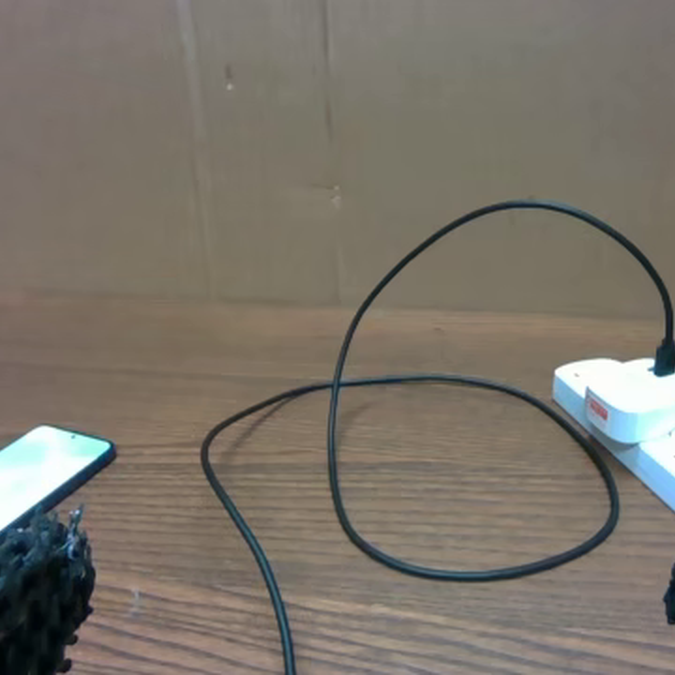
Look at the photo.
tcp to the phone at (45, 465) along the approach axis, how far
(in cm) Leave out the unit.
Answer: 25.4
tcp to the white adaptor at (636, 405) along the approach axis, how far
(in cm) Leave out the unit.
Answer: 24.9
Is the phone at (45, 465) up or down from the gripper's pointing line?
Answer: down
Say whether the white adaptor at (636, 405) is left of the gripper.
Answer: No
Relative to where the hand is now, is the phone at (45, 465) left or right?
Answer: left
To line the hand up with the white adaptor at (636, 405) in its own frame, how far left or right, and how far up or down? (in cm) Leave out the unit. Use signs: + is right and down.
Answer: (14.5, 12.2)
